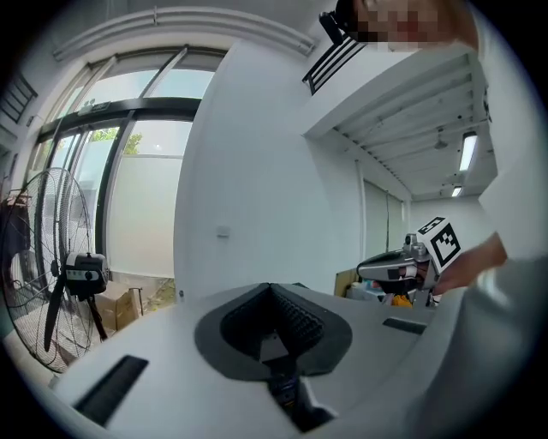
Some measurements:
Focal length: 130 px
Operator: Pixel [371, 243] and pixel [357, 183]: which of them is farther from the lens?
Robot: Pixel [371, 243].
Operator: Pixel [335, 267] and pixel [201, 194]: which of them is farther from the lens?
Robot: Pixel [335, 267].
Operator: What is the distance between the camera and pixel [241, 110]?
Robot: 99.0 cm.
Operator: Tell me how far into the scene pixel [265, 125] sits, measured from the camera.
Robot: 108.5 cm.
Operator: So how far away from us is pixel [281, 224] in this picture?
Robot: 111.5 cm.
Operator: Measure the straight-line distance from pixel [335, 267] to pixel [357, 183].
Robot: 124.9 cm.
